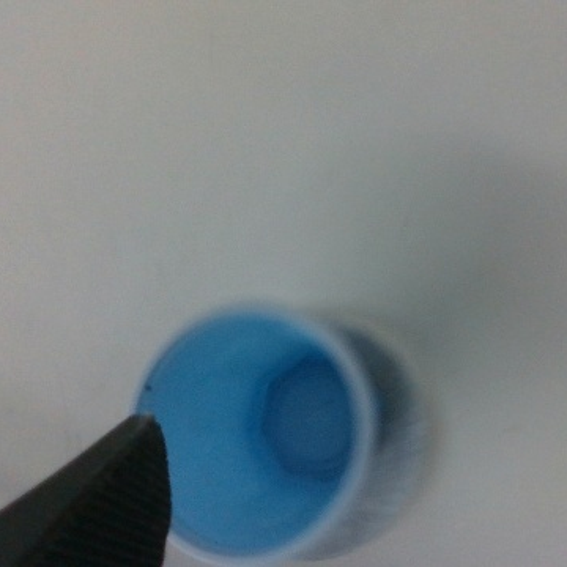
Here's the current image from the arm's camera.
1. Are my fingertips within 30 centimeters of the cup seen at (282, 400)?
yes
